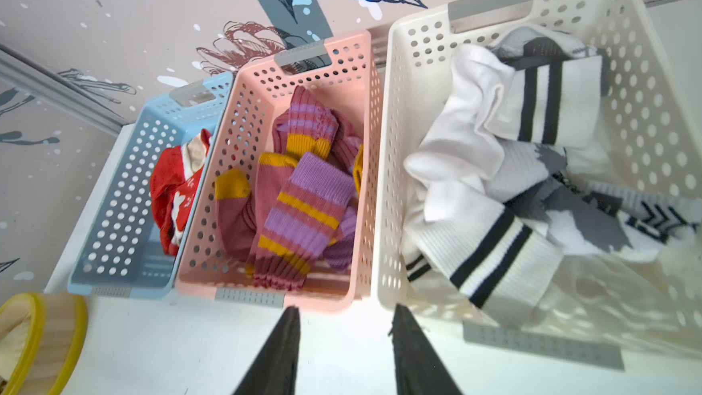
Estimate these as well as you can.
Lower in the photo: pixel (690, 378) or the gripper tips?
In the photo, pixel (690, 378) appears lower than the gripper tips.
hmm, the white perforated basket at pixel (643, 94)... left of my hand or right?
Easy: right.
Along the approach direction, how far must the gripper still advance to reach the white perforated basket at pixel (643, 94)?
5.6 in forward.
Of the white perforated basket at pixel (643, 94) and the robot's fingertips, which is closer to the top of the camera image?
The white perforated basket at pixel (643, 94) is nearer the top of the camera image than the robot's fingertips.
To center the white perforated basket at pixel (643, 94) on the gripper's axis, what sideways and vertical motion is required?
It's 8.8 in right and 1.7 in up.
